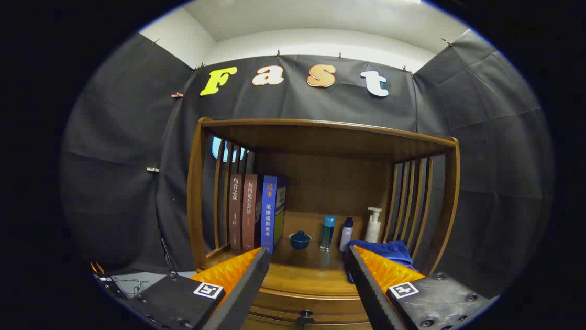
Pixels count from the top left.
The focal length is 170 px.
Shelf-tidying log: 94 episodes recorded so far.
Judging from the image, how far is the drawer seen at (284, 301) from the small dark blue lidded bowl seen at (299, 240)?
Approximately 257 mm
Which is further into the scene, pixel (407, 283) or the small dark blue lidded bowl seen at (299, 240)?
The small dark blue lidded bowl seen at (299, 240)
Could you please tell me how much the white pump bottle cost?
I can't tell what it cost from the photo.
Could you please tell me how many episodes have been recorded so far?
94 episodes
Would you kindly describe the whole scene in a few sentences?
A wooden shelf unit with slatted sides stands in front of dark fabric, holding upright books, a small blue bowl, a few bottles and a blue cloth. Colourful letters spelling "Fast" hang above it. Two orange gripper fingers with black-and-white markers reach in from the bottom of the view.
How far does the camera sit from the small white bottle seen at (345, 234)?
Approximately 498 mm
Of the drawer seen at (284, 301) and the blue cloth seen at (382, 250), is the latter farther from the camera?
Yes
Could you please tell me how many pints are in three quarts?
Six pints
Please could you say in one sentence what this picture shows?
It shows a gripper with orange fingers in front of a wooden shelf that holds books, bottles, a small bowl and a blue cloth.
